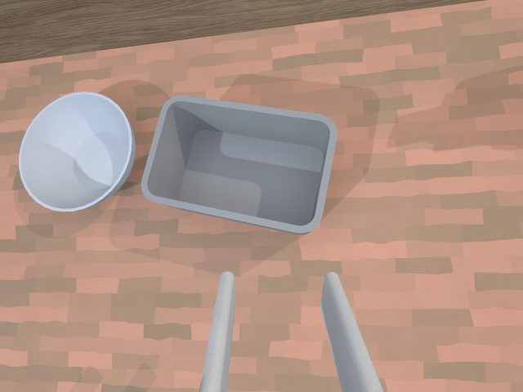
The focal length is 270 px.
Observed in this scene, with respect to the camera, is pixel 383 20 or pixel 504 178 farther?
pixel 383 20

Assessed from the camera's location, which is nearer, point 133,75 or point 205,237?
point 205,237

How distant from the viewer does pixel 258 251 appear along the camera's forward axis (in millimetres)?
279

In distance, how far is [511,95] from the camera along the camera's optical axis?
0.27 metres

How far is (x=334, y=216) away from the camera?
27.4 centimetres

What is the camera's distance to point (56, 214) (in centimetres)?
31.7

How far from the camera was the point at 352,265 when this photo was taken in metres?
0.26

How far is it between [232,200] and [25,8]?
2061 mm

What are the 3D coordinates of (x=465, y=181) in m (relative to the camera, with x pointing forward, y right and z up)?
(0.263, 0.199, 0.015)

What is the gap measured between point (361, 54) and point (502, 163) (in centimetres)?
17.9

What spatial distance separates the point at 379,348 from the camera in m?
0.25

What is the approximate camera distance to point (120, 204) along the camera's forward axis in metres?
0.31

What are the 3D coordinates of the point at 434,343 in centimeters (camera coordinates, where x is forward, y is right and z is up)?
(24.4, 15.6, -13.3)

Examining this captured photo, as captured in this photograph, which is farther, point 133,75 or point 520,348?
point 133,75

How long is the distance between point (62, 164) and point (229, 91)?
213 millimetres

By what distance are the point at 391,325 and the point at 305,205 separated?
137 mm

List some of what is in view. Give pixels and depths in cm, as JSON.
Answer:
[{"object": "bin", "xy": [241, 163], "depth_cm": 29.3}, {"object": "bowl", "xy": [76, 152], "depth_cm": 32.2}]

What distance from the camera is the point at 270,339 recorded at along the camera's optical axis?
26.3cm
